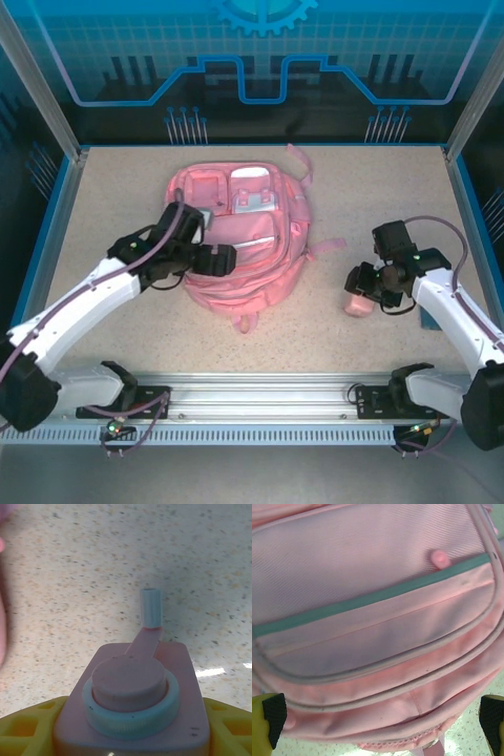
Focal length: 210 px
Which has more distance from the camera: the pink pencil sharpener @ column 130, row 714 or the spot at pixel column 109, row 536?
the spot at pixel column 109, row 536
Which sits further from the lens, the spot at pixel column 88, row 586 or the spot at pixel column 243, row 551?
the spot at pixel column 88, row 586
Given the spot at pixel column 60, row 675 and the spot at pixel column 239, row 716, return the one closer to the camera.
the spot at pixel column 239, row 716
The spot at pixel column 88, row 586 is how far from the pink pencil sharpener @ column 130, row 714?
about 14.4 cm
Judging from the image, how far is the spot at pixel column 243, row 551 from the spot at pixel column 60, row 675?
about 19.8 cm
